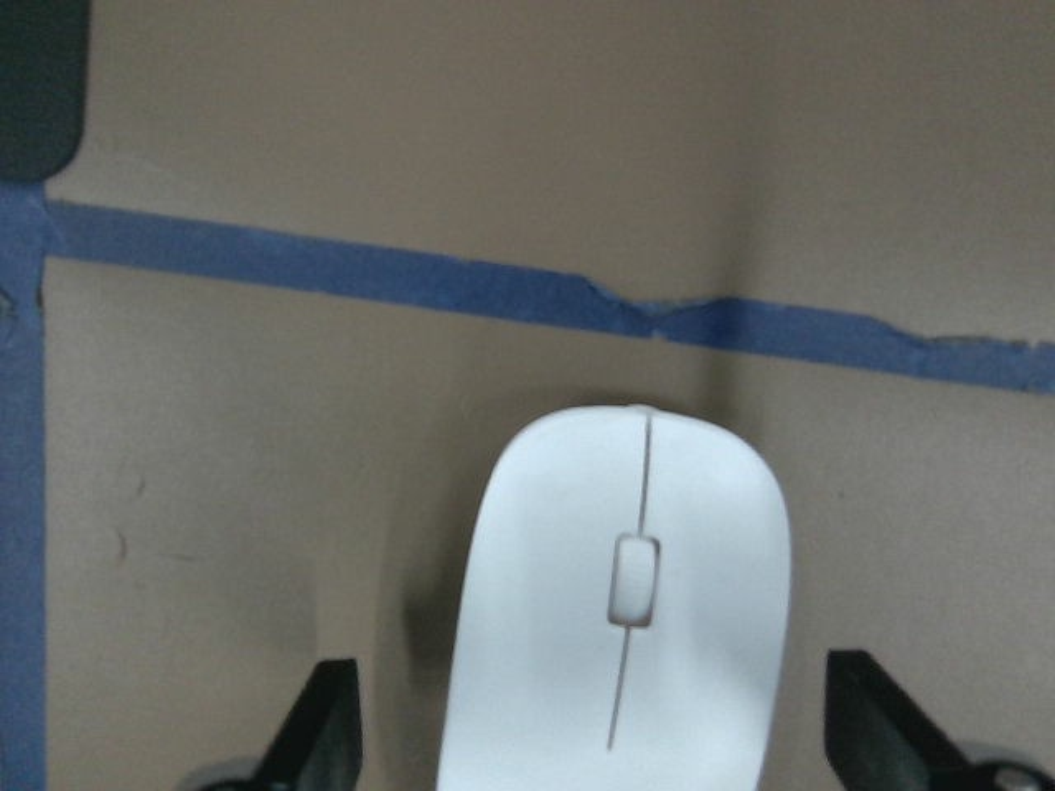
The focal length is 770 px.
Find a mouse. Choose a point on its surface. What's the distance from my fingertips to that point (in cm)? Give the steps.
Where the fingertips would meet: pixel (587, 671), depth: about 16.0 cm
Mouse: pixel (628, 584), depth: about 12.8 cm
Ahead = object depth - fingertip depth = 12.8 - 16.0 = -3.2 cm
Right of the fingertips: about 0.5 cm
Down from the fingertips: about -2.6 cm
Distance = sqrt(ahead^2 + right^2 + down^2) = sqrt((-3.2)^2 + 0.5^2 + (-2.6)^2) = 4.2 cm
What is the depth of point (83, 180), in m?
0.135
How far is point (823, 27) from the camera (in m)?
0.129
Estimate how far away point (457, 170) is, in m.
0.134
